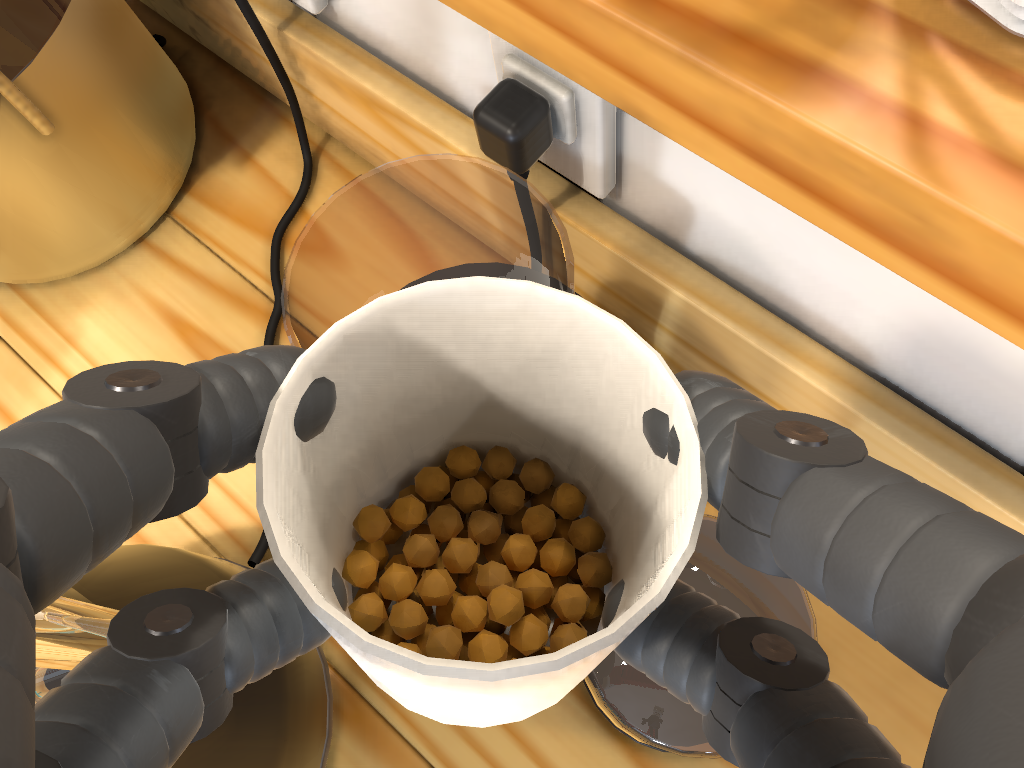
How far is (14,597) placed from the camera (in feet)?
0.23

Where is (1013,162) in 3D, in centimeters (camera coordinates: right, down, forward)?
(12.2, -5.4, 20.2)

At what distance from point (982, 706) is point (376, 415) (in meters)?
0.10

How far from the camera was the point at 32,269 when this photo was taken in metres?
0.53

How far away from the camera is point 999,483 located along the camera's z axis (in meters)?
0.34

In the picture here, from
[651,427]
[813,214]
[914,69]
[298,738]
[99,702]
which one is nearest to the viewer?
[99,702]

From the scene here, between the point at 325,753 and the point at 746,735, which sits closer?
the point at 746,735

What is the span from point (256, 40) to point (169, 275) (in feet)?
0.52

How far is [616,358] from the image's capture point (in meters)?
0.13

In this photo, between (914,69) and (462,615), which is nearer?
(462,615)

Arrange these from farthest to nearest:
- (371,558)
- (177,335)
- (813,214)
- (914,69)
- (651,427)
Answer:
(177,335), (813,214), (914,69), (371,558), (651,427)

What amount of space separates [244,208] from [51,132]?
0.13 meters

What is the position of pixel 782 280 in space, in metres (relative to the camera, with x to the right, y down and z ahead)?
(0.117, -0.045, 0.358)

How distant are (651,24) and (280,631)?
0.19m

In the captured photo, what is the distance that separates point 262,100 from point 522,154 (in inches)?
12.79

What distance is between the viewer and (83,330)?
1.755 feet

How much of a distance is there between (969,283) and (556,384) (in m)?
0.14

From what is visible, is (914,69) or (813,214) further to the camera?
(813,214)

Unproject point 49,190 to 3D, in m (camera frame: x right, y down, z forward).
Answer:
(-0.270, -0.113, 0.483)

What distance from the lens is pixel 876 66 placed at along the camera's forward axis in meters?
0.22

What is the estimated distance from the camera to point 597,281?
0.44 m

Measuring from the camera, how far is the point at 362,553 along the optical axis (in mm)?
145

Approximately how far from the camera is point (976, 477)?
0.34m
